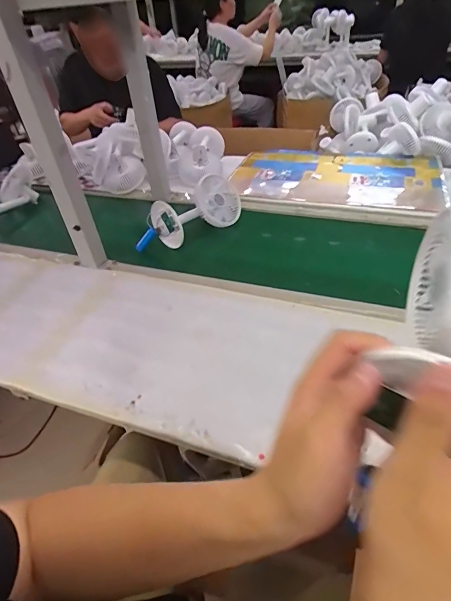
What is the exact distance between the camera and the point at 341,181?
1.034m

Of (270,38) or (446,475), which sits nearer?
(446,475)

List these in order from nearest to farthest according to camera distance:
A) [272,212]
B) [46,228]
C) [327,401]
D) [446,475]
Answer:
[446,475] < [327,401] < [272,212] < [46,228]

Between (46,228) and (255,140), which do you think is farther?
(255,140)

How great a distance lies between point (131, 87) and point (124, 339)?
0.603 metres

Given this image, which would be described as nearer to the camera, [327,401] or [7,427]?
[327,401]

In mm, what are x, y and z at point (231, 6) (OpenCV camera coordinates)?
(33, -1579, 1970)

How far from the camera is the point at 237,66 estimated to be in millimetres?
2364

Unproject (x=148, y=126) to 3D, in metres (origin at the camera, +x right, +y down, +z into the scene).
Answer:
(-0.202, -0.454, 0.960)

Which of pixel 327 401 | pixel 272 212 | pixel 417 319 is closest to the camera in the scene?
pixel 327 401

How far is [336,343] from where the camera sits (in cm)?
24.2

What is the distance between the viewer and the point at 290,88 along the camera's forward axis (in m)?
1.897

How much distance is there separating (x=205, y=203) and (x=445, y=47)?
1993 millimetres

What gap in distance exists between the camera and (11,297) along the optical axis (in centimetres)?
82.4

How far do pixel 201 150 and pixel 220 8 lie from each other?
1390mm

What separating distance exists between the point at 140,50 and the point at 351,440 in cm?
85.4

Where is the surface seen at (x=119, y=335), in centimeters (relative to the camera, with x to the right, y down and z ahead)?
(-19.0, 6.3, 66.2)

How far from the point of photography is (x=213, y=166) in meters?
1.117

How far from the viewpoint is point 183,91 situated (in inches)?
83.94

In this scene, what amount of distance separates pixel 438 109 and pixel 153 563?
1404 millimetres

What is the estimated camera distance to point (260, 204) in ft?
3.236

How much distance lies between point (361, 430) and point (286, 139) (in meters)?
1.534

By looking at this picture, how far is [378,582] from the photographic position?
0.182 metres
